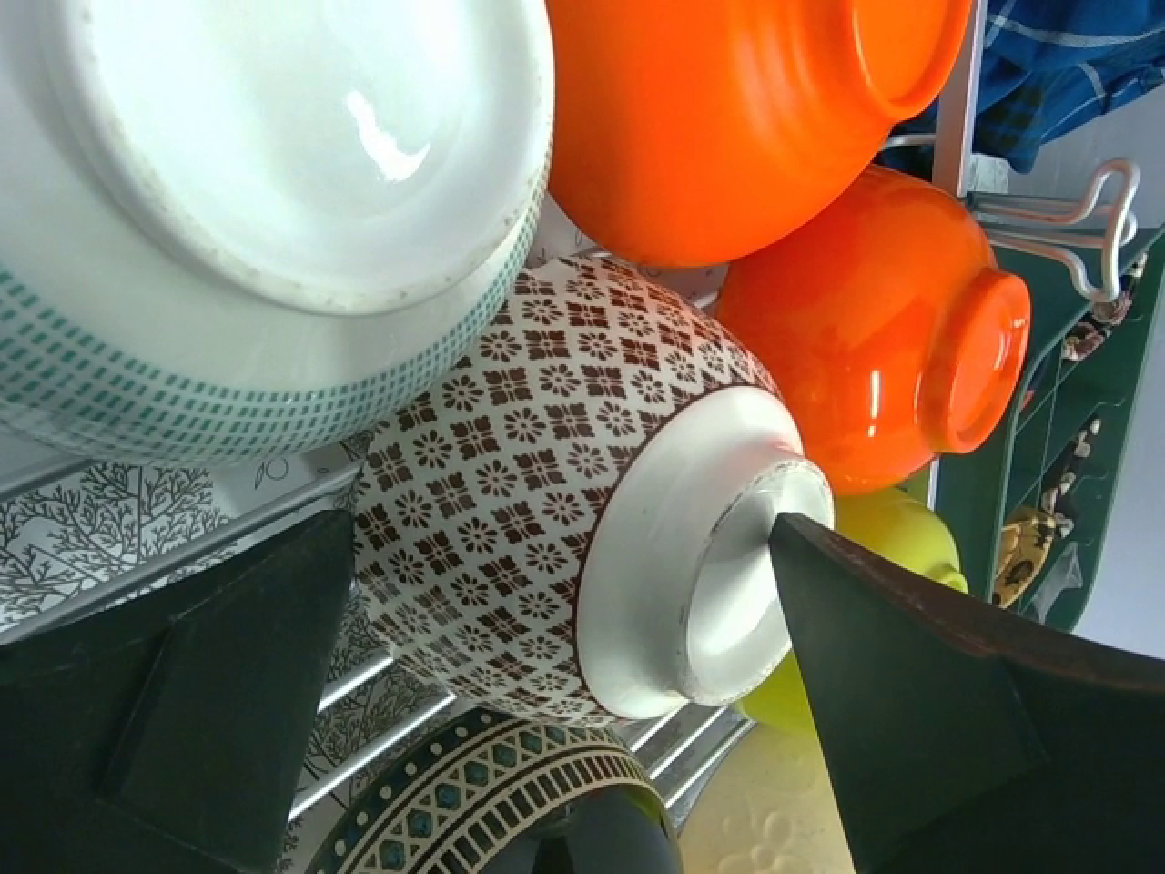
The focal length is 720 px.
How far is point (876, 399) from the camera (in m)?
0.191
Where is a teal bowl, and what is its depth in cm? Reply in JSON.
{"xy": [273, 219], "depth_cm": 6.6}
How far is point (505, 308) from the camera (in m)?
0.139
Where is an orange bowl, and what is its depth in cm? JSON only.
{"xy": [858, 346], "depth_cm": 18.7}
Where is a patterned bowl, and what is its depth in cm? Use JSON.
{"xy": [528, 490], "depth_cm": 12.6}
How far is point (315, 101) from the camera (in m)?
0.066
